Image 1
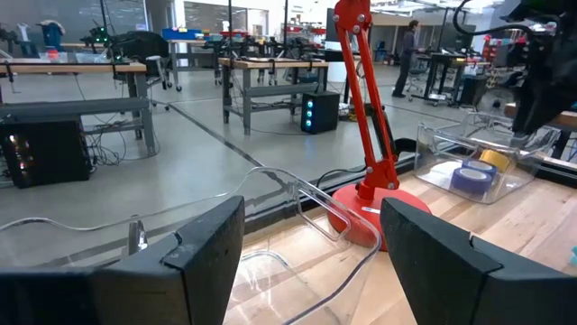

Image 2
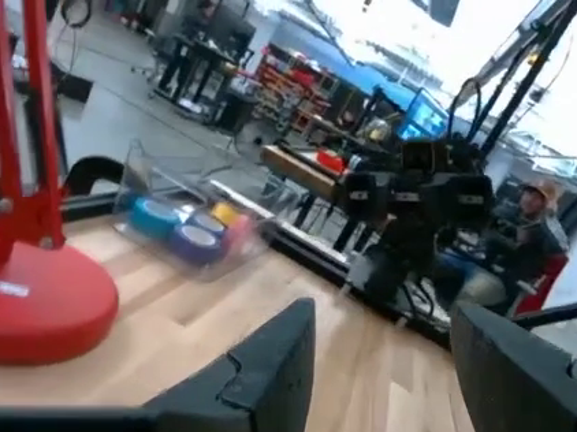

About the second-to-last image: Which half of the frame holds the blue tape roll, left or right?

right

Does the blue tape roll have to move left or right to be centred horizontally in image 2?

right

